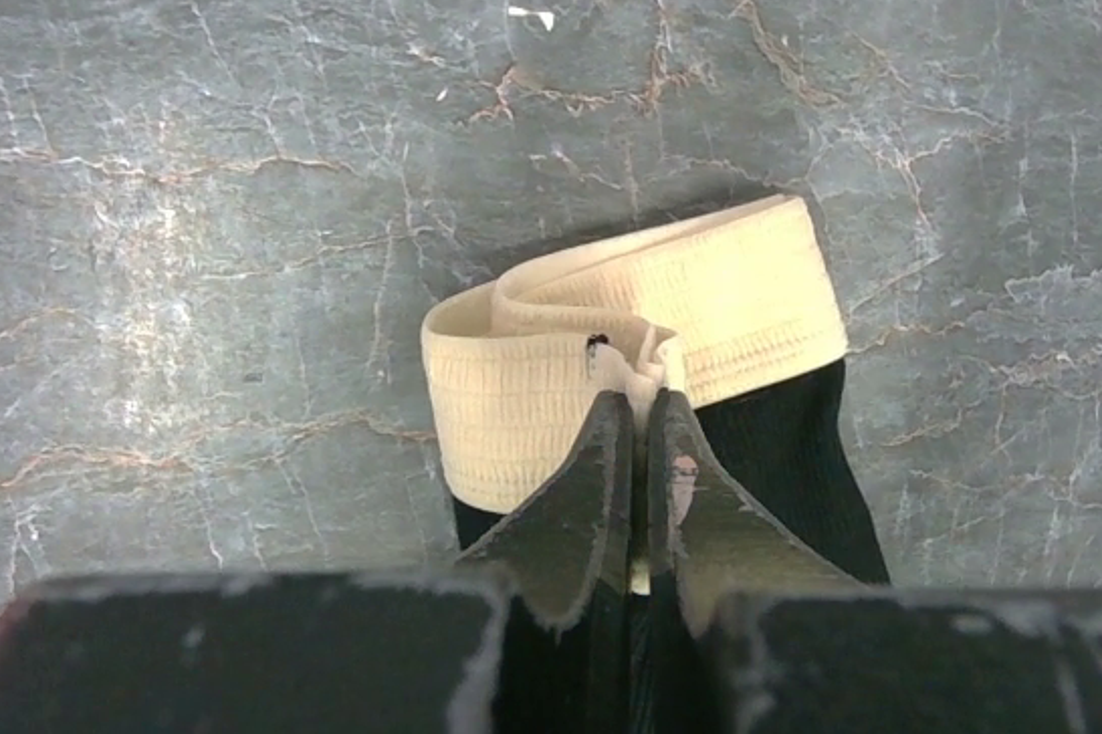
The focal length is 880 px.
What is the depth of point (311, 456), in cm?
17.3
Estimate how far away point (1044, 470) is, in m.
0.226
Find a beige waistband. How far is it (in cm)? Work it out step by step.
Position in the image: (703, 291)
Endpoints: (436, 423), (817, 248)
Size in pixels = √((817 − 436)² + (423 − 248)²) = 419 px
Real size ≈ 8.3 cm
Depth = focal length × real size ÷ size in pixels = 880 × 8.3 ÷ 419 = 17.4 cm
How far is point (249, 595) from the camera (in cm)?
3.3
